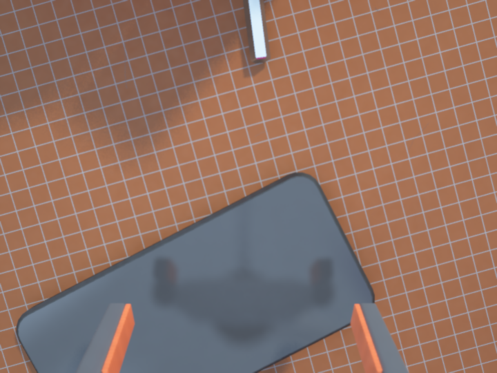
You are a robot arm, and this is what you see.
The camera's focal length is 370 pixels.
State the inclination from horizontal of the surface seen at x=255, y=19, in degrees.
0 deg.
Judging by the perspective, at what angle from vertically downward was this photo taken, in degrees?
3 deg.
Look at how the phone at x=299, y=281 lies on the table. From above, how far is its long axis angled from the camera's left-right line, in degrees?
27 deg.
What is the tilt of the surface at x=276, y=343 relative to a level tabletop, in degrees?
0 deg.
